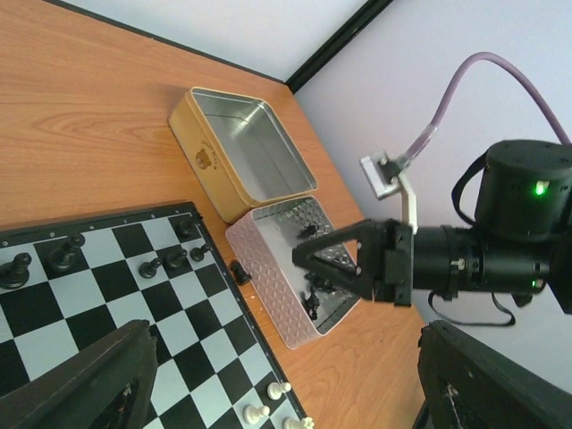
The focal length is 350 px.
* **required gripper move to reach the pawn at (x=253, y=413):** left by 3cm, down by 22cm and forward by 14cm
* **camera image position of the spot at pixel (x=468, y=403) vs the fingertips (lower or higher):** lower
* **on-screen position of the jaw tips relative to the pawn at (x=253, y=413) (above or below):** above
